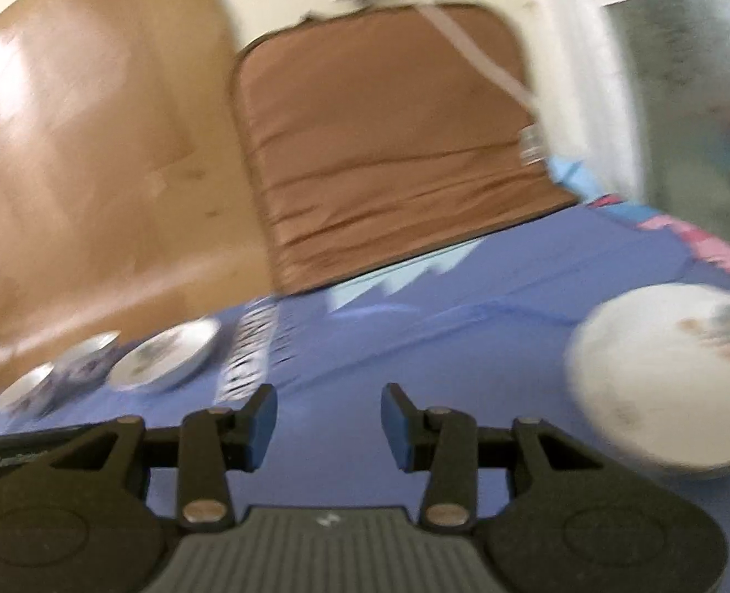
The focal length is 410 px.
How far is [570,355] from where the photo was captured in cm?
19.9

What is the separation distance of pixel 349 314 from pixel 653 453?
0.842ft

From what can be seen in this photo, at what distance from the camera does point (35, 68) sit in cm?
35.5

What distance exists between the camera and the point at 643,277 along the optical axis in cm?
22.7

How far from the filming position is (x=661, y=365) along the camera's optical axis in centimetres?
16.5

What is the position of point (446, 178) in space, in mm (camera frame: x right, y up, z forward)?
(103, 145, 489)

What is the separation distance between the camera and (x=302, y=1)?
15.84 inches

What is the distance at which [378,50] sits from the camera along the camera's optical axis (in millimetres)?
420

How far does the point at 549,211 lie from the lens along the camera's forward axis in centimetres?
40.4

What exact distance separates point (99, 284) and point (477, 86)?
1.894ft

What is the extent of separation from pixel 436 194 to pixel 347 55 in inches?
7.82

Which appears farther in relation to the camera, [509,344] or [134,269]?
[134,269]

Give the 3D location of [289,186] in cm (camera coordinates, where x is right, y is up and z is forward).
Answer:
(-8.9, 13.3, 47.5)

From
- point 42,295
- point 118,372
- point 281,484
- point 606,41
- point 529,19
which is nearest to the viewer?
point 281,484

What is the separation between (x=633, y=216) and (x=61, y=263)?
71.0cm

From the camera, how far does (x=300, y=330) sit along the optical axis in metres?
0.337

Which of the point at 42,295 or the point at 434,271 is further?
the point at 42,295

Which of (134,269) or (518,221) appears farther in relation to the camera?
(134,269)

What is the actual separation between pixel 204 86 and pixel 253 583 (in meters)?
0.510

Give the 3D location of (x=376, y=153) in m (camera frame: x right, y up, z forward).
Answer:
(0.015, 0.170, 0.469)

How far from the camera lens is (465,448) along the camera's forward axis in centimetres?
7.9

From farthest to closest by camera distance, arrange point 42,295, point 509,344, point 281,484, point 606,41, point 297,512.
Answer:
point 42,295
point 606,41
point 509,344
point 281,484
point 297,512

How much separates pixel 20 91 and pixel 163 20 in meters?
0.237
